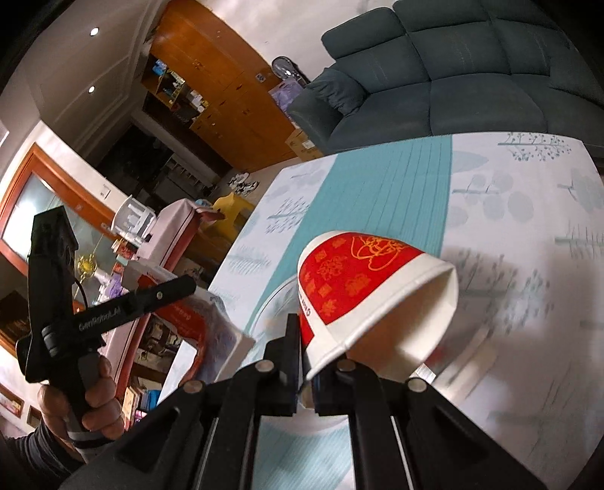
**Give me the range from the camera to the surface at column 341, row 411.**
0.067 m.

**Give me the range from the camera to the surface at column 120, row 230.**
1.256 m.

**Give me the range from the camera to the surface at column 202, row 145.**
3.426 m.

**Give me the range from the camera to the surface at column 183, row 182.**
3.604 m.

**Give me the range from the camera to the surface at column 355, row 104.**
1.131 m.

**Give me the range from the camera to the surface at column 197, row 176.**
3.666 m.

